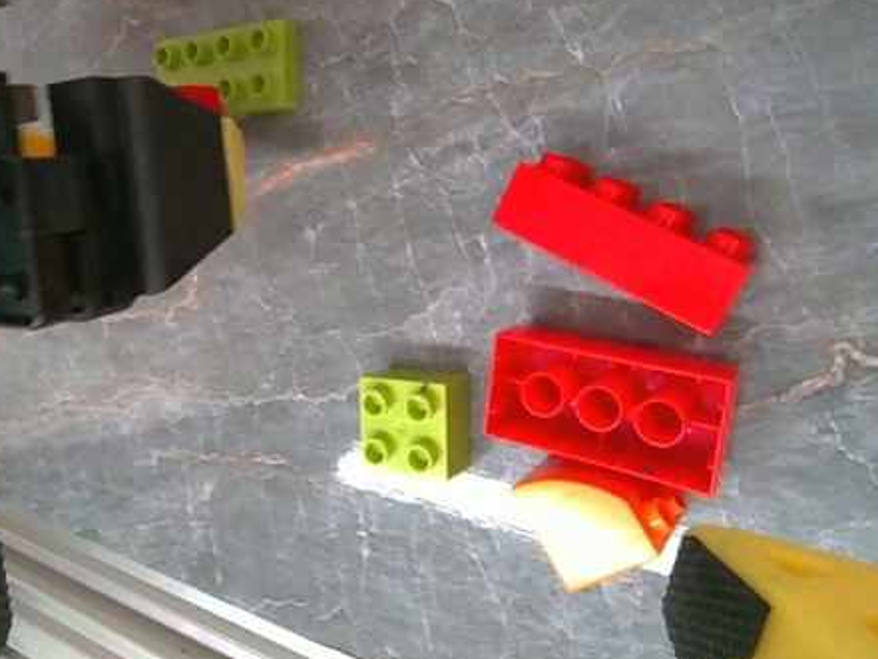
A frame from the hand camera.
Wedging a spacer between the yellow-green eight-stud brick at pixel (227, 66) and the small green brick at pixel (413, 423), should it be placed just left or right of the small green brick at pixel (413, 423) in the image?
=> Left.
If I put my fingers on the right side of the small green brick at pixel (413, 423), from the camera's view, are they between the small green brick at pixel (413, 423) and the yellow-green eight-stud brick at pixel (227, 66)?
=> No.
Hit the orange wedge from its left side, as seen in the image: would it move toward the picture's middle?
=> No.
